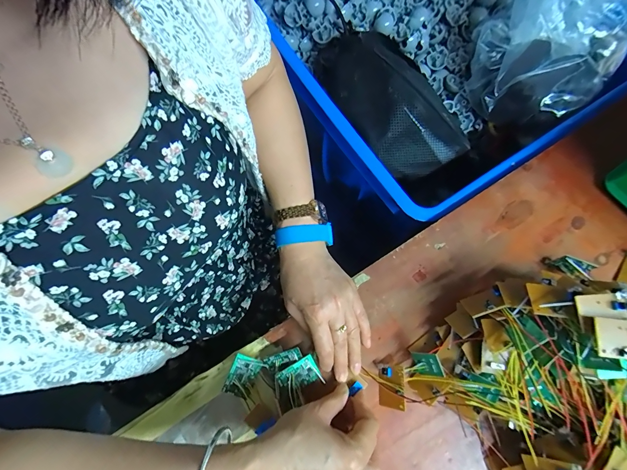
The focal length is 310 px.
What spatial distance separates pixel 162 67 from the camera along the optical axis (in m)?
0.187

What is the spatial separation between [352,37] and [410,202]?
291mm

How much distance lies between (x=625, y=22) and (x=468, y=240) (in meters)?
0.460

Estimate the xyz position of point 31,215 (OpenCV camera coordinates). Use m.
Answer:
(-0.152, -0.010, 0.165)

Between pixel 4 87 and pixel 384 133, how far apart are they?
41.9 centimetres

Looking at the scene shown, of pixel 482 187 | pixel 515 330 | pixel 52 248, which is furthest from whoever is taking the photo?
pixel 482 187

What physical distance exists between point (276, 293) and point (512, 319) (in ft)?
0.961

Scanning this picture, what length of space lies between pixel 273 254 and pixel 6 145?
0.328 meters

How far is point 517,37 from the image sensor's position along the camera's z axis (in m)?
0.489

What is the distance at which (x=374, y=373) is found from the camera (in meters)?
0.344

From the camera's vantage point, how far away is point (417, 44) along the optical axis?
22.37 inches

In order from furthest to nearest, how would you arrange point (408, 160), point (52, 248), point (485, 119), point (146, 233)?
point (485, 119)
point (408, 160)
point (146, 233)
point (52, 248)

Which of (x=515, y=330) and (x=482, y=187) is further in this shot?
(x=482, y=187)

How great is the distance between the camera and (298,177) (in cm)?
35.5

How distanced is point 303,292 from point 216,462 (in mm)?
154

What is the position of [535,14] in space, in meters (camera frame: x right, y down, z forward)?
(0.350, -0.348, 0.485)

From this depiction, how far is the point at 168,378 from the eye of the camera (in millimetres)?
446

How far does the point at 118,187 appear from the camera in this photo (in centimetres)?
19.5

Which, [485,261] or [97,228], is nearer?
[97,228]

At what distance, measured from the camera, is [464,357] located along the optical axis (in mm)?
323

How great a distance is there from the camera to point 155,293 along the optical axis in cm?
23.2

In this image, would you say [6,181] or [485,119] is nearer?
[6,181]

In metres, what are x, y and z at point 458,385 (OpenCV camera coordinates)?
(0.146, 0.152, 0.309)
